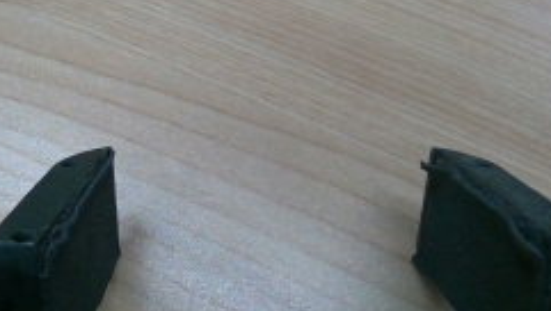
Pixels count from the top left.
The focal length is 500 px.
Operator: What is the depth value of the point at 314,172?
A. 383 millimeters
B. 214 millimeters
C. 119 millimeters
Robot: C
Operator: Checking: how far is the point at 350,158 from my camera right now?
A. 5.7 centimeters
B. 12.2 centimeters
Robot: B
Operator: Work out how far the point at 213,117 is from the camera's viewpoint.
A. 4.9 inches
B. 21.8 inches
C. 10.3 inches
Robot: A
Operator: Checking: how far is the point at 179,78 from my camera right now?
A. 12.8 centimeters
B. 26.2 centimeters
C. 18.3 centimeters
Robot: A
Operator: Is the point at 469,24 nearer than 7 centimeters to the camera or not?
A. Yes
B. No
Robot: B
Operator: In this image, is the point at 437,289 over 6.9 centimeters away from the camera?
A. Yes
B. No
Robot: A
